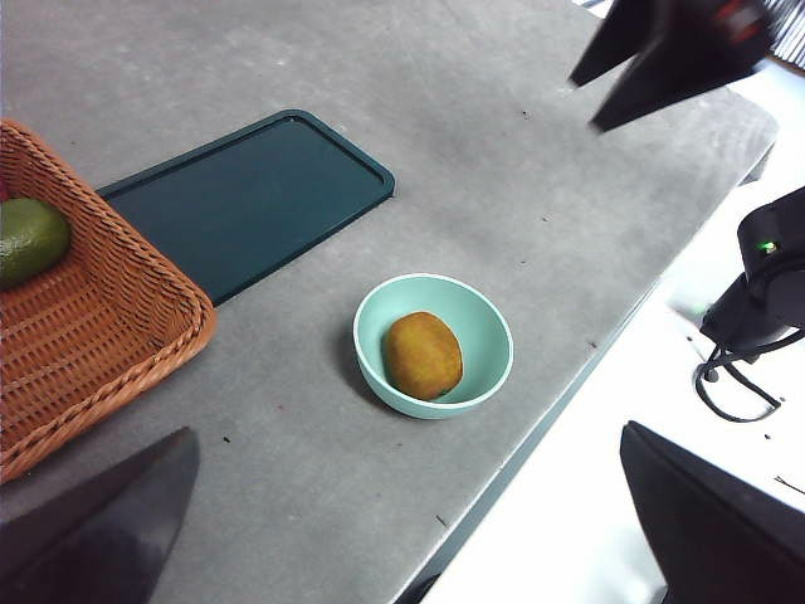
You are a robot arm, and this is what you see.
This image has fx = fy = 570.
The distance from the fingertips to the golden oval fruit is 29.8 centimeters.
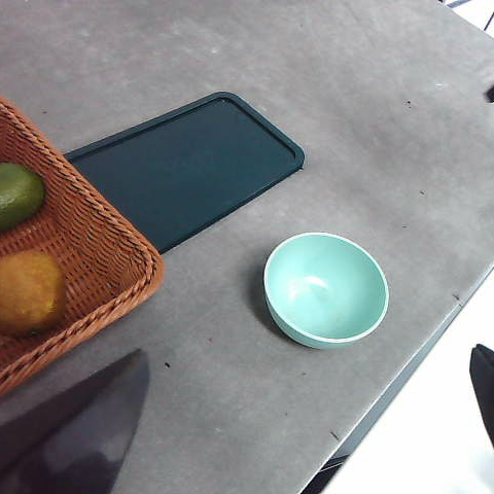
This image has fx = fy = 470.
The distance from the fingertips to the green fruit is 39.6 centimeters.
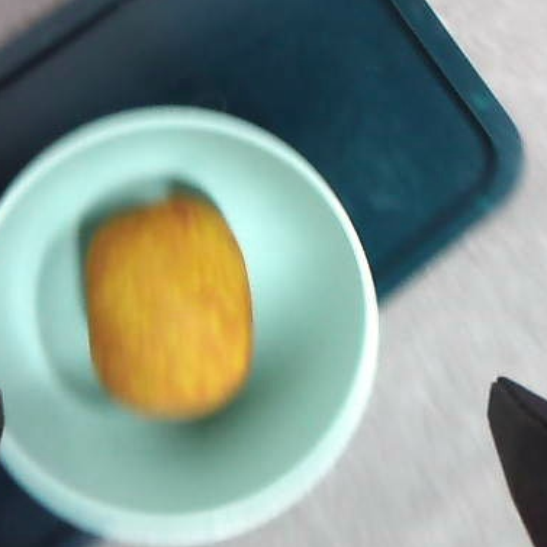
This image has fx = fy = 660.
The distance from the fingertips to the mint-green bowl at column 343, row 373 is 9.5 centimeters.
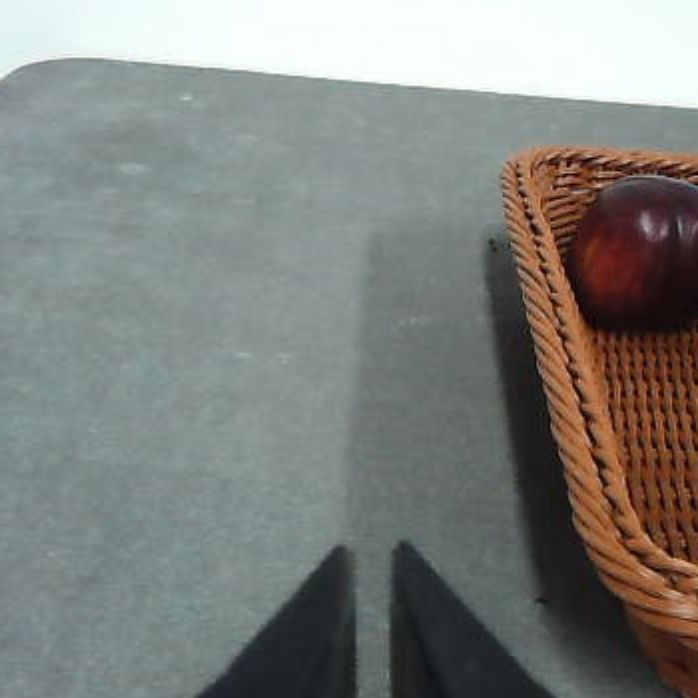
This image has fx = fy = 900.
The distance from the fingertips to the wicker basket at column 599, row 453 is 13.3 centimeters.
